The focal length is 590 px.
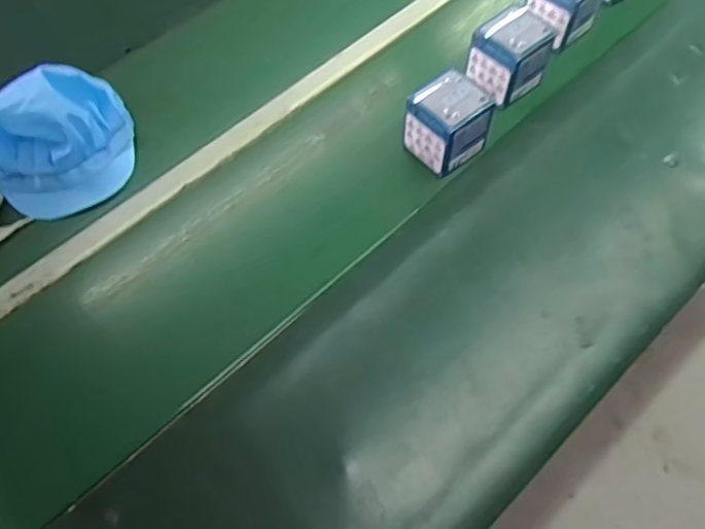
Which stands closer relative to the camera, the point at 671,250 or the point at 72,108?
the point at 671,250

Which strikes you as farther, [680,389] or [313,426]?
[680,389]

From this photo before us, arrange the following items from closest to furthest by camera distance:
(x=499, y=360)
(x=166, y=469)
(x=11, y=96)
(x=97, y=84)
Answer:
(x=166, y=469) < (x=499, y=360) < (x=11, y=96) < (x=97, y=84)

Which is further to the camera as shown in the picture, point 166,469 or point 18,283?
point 18,283

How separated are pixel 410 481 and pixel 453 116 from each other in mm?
439

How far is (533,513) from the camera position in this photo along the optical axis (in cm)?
125.1

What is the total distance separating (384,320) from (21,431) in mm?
447

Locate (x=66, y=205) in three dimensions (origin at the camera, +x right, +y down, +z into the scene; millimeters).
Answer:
(-418, -87, 839)

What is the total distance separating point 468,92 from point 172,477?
0.58m

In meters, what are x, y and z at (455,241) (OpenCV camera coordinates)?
(0.128, -0.029, 0.742)

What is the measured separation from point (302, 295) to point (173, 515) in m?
0.31

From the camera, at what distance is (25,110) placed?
763mm

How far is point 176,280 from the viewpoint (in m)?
0.78

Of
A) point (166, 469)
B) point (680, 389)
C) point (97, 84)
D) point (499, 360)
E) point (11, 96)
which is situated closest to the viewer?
point (166, 469)

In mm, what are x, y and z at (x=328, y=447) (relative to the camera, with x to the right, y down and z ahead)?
(-26, 197, 632)

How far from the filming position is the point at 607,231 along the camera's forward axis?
0.75 meters

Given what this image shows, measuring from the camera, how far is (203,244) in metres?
0.80

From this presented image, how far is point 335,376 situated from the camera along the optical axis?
0.67 meters

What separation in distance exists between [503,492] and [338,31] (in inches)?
34.27

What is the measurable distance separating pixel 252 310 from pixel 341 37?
621 millimetres

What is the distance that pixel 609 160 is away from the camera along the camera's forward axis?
2.633ft

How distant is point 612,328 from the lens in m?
0.70

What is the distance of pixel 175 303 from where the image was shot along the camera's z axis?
30.18 inches
